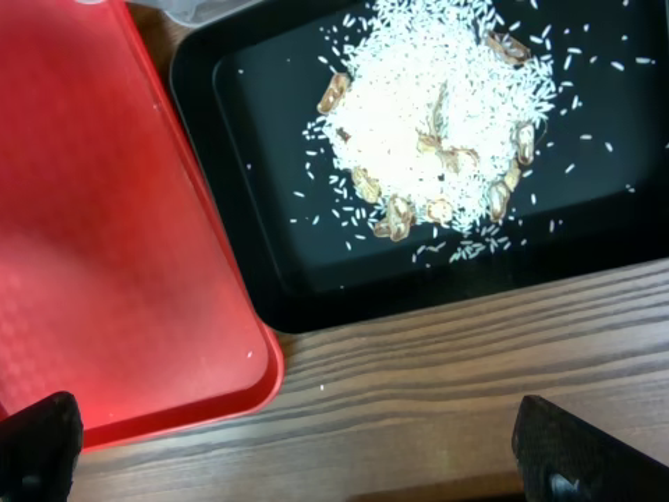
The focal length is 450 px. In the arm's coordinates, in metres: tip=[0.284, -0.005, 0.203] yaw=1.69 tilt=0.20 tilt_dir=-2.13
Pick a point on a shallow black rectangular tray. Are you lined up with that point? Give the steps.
Shallow black rectangular tray: pixel (250, 77)
Spot straight below the gripper: (350, 209)
Offset right in the picture ~ -0.064 m
Offset up in the picture ~ 0.080 m
Picture right, in the arm's axes = (cos(yaw), sin(yaw)) = (cos(1.69), sin(1.69)) = (-0.119, 0.993)
Picture up, in the arm's axes = (-sin(yaw), cos(yaw)) = (-0.993, -0.119)
Move = offset right * picture right + offset up * picture up = -0.064 * (-0.119, 0.993) + 0.080 * (-0.993, -0.119) = (-0.072, -0.073) m
New position = tip + move = (0.284, -0.005) + (-0.072, -0.073) = (0.212, -0.078) m
Length of the move = sqrt((-0.072)**2 + (-0.073)**2) = 0.103 m
Lined up (within 0.02 m)? 0.103 >= 0.02, so no
